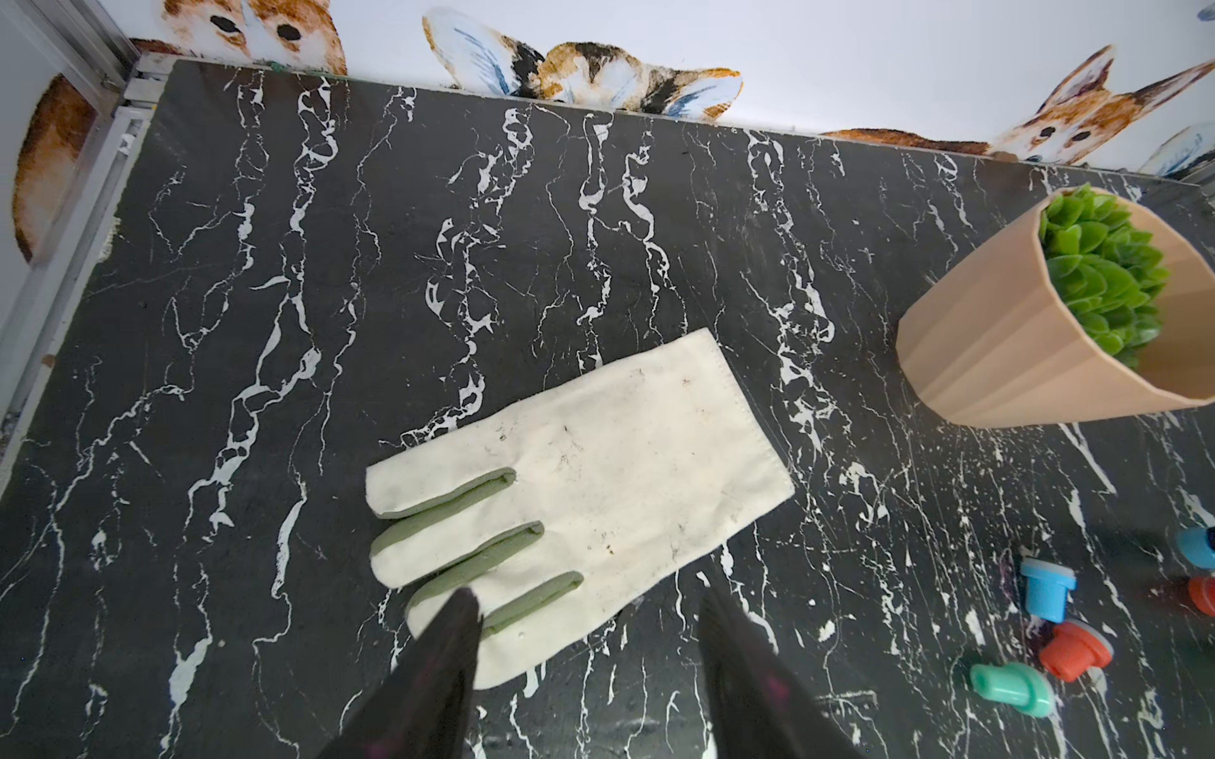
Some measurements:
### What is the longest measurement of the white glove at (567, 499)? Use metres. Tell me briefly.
0.225m end to end.

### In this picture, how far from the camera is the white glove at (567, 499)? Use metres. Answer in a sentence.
It's about 0.265m away.

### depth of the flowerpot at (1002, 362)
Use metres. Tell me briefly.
0.270m.

